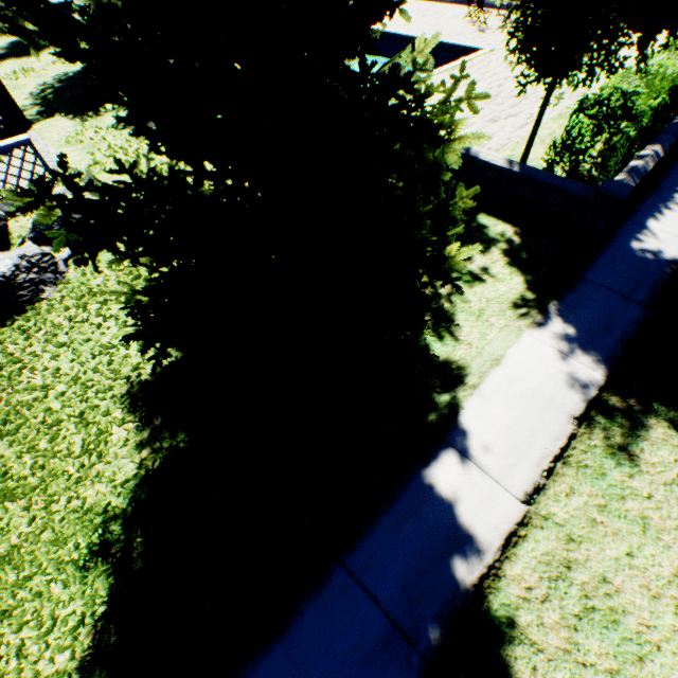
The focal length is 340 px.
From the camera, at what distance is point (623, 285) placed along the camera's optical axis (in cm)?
564

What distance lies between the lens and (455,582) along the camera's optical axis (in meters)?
3.30

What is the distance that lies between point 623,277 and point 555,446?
3.65m

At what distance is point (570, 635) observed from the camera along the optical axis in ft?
9.95

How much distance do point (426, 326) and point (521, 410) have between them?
5.71 feet

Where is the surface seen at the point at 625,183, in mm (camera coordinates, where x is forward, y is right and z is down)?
(5906, 4993, -2704)

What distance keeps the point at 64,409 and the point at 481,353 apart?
593cm

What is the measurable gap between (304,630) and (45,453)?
3.78 meters

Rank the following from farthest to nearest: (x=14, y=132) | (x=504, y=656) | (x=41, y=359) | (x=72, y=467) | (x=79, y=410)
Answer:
(x=14, y=132) > (x=41, y=359) > (x=79, y=410) > (x=72, y=467) > (x=504, y=656)

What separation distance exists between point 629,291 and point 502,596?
5102 mm

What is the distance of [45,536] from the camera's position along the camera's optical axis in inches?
148

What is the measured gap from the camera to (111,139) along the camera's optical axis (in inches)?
401

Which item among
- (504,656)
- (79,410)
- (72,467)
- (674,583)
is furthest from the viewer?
(79,410)

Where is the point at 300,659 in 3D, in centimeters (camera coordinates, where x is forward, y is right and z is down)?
(300, -34, 284)

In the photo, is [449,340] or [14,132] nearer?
[449,340]

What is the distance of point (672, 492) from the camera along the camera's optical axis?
3711mm

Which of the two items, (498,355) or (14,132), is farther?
(14,132)

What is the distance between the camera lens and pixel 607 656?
2.94 meters

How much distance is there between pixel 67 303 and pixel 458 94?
12802 mm

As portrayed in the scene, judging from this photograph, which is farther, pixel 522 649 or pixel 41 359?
pixel 41 359

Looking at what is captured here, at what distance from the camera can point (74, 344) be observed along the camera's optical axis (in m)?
5.40

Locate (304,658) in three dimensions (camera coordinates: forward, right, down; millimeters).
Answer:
(3008, -305, 2834)

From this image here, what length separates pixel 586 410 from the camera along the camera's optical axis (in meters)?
4.32
